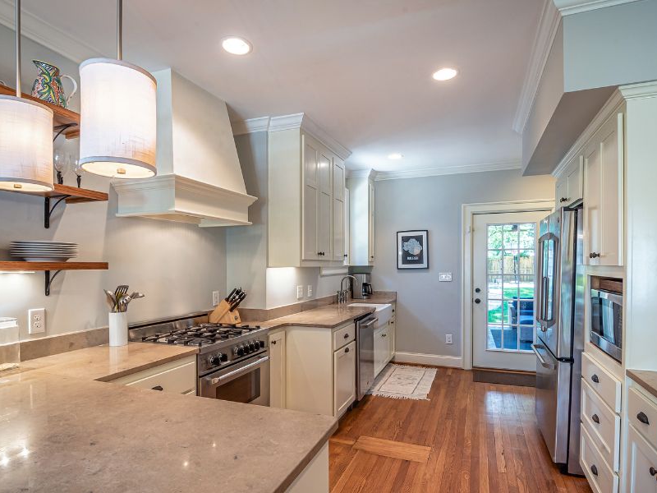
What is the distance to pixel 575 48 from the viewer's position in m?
1.72

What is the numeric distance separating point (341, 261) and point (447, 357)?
2.02 m

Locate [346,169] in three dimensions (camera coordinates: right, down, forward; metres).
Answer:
(0.25, -1.01, 5.07)

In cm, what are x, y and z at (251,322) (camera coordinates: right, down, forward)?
(-65, 64, 326)

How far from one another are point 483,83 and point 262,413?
249 cm

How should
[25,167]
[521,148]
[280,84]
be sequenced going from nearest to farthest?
[25,167]
[280,84]
[521,148]

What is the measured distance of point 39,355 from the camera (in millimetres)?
1972

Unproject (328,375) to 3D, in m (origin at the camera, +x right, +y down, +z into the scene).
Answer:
(0.00, 1.03, 3.08)

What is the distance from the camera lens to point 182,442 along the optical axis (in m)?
0.99

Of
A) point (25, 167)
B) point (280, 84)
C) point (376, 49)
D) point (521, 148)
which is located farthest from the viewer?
point (521, 148)

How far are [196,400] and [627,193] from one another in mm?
1978

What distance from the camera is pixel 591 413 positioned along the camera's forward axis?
214 centimetres

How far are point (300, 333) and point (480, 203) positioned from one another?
299 centimetres

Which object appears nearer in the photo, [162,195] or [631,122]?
[631,122]

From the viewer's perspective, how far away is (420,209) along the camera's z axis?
5.13 metres

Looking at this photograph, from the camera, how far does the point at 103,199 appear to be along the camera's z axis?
6.70 feet

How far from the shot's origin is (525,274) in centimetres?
461

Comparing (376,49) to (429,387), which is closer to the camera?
(376,49)

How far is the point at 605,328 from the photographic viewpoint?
200 cm

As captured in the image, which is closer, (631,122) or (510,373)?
(631,122)

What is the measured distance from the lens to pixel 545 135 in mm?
2410

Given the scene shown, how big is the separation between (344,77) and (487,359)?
3.87 m

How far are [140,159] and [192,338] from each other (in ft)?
5.47
